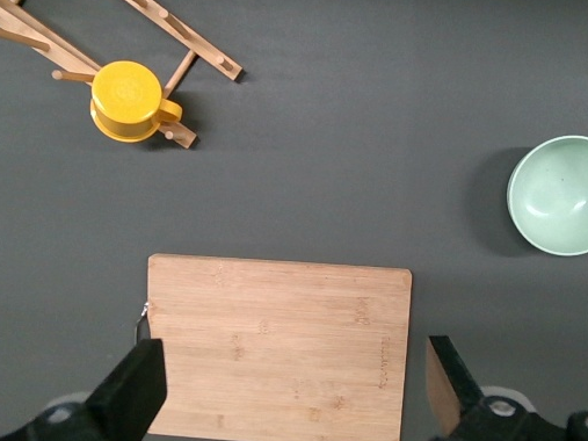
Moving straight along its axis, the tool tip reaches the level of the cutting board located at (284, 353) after 389 millimeters.
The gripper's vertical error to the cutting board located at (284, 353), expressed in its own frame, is 170 millimeters down.
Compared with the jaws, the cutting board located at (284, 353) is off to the left.
